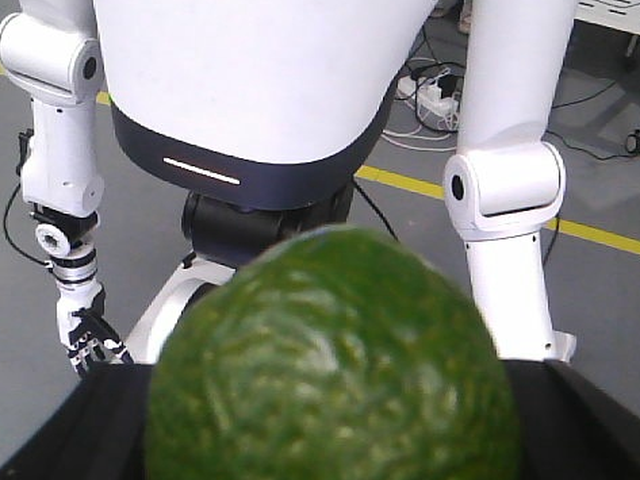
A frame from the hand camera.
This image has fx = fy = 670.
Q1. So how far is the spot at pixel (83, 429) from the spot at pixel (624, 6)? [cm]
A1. 228.7cm

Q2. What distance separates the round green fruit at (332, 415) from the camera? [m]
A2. 0.078m

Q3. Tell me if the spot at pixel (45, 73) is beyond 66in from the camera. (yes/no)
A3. no

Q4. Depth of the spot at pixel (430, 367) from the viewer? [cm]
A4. 8.2cm

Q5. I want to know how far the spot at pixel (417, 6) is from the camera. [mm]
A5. 555mm

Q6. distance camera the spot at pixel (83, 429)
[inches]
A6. 3.7in

